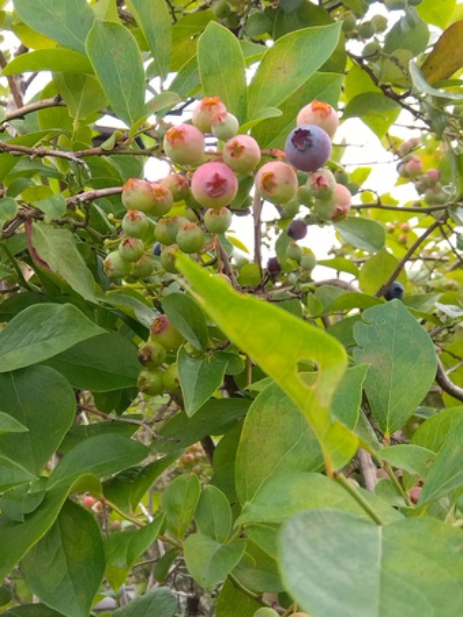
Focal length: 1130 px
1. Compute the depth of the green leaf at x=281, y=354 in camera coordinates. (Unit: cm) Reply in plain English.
The green leaf at x=281, y=354 is at a depth of 22.9 cm.
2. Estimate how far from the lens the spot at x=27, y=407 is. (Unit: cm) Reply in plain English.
From the viewpoint of this photo, the spot at x=27, y=407 is 37.0 cm away.
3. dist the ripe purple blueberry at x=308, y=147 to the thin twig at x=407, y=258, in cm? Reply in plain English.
From the ripe purple blueberry at x=308, y=147 to the thin twig at x=407, y=258 it is 17.6 cm.
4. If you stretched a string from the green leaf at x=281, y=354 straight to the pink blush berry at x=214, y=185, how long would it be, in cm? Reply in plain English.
The estimated distance from the pink blush berry at x=214, y=185 to the green leaf at x=281, y=354 is 12.2 cm.
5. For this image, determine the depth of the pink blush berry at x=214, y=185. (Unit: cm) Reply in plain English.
The pink blush berry at x=214, y=185 lies at roughly 34.0 cm from the camera.
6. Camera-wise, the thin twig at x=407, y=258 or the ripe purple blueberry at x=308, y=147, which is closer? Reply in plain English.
Between the thin twig at x=407, y=258 and the ripe purple blueberry at x=308, y=147, the one more in the foreground is the ripe purple blueberry.
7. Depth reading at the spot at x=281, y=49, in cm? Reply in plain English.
The z-distance from the camera to the spot at x=281, y=49 is 36.6 cm.
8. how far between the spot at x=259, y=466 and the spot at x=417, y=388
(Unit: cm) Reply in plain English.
The distance from the spot at x=259, y=466 to the spot at x=417, y=388 is 6.5 cm.
